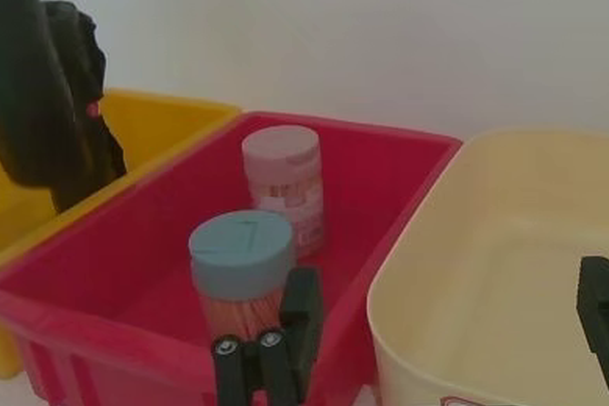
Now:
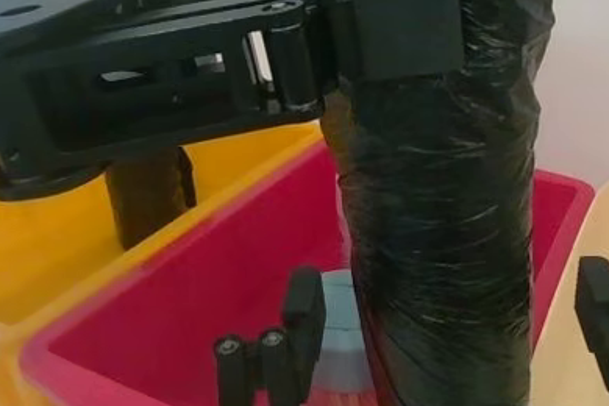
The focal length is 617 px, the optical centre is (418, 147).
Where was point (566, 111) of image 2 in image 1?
[451, 82]
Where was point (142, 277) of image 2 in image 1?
[74, 231]
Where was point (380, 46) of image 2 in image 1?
moved
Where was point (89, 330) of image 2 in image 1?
[30, 274]
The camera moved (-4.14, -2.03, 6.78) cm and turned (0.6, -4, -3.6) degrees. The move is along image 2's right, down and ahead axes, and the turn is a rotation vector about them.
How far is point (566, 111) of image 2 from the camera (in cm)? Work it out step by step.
In image 1: (451, 82)
Lens distortion: small
With the camera's turn undone = (451, 82) rotated by (-0.6, 4, 3.6) degrees = (498, 92)
Shift in x = 498 - 566 = -68 px
Pixels from centre = 498 - 418 = 80 px
Depth = (focal length * move right - pixels from centre * move ahead) / shift = (617 * (-4.14) - 80 * 6.78) / (-68) = (-2554.38 - 542.4) / (-68) = -3096.78 / (-68) = 45.5 cm
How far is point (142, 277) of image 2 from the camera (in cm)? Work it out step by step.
In image 1: (74, 231)
Lens distortion: small
With the camera's turn undone = (74, 231) rotated by (-0.6, 4, 3.6) degrees = (123, 215)
Shift in y = 215 - 277 = -62 px
Pixels from centre = 215 - 147 = 68 px
Depth = (focal length * move down - pixels from centre * move ahead) / shift = (617 * (-2.03) - 68 * 6.78) / (-62) = (-1252.51 - 461.04) / (-62) = -1713.55 / (-62) = 27.6 cm
